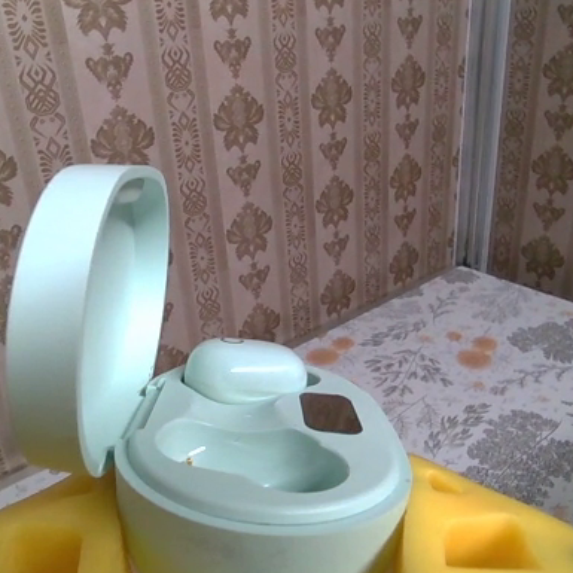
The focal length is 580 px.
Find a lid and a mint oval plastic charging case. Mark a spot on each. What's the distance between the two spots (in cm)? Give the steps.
Lid: at (76, 295), depth ≈ 6.2 cm
Mint oval plastic charging case: at (262, 509), depth ≈ 6.1 cm
Difference across the image ≈ 3.0 cm
Depth difference = 6.2 - 6.1 = 0.1 cm
Straight-line distance = sqrt(difference across the image^2 + depth difference^2) = sqrt(3.0^2 + 0.1^2) = 3.0 cm
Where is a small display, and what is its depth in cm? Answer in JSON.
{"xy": [328, 413], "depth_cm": 8.6}
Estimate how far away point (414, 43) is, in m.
0.777
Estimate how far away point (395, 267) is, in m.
0.899
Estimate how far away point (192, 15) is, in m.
0.584
